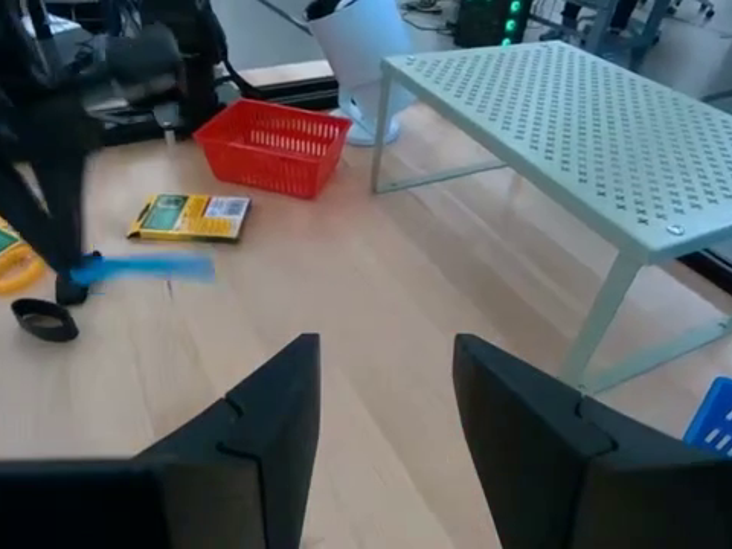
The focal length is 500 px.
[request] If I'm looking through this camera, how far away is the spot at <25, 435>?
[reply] 321 mm
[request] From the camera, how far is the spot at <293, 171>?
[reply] 529 mm
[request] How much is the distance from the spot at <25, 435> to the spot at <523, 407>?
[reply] 363 mm
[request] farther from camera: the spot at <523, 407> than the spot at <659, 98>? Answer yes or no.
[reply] no
